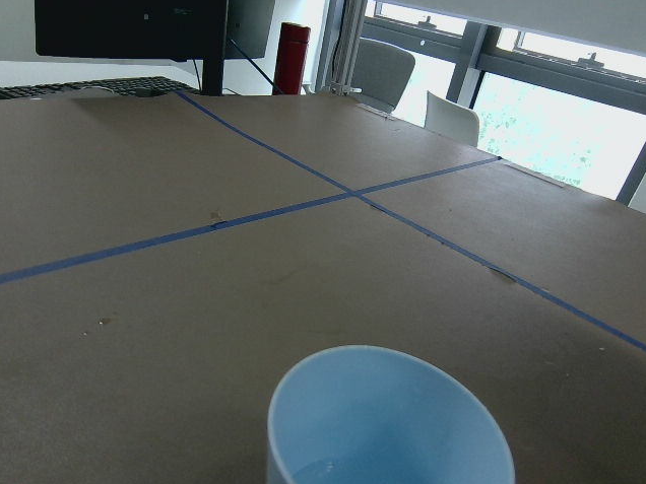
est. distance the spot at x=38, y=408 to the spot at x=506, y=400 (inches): 10
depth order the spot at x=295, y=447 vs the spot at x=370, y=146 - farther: spot at x=370, y=146
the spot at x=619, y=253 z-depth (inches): 21
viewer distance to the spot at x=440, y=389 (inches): 7
